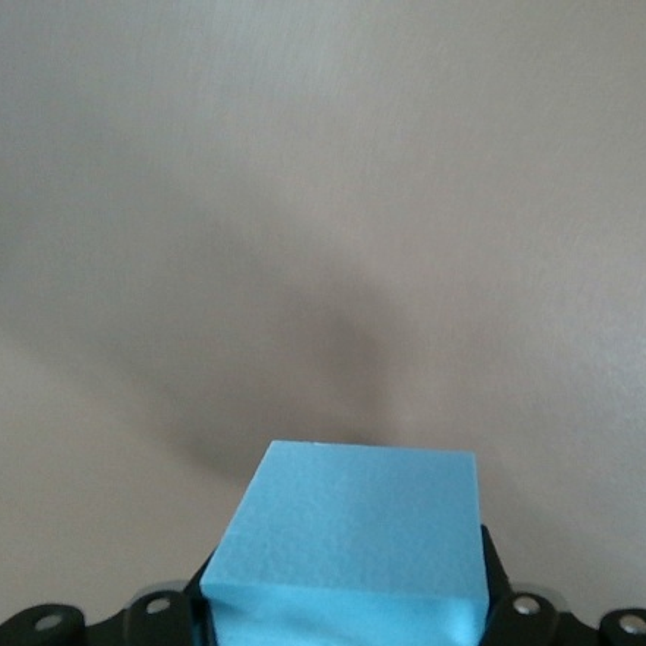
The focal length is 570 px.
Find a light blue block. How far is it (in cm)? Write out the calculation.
Pixel: (346, 582)
Edge pixels: (205, 572), (484, 572)
Size in the image = 484 - 205 = 279 px
Physical size ≈ 5.7 cm
Depth = focal length × physical size / size in the image = 570 × 5.7 / 279 = 11.6 cm
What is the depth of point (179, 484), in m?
0.23
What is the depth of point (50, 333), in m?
0.22
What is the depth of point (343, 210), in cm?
20.4
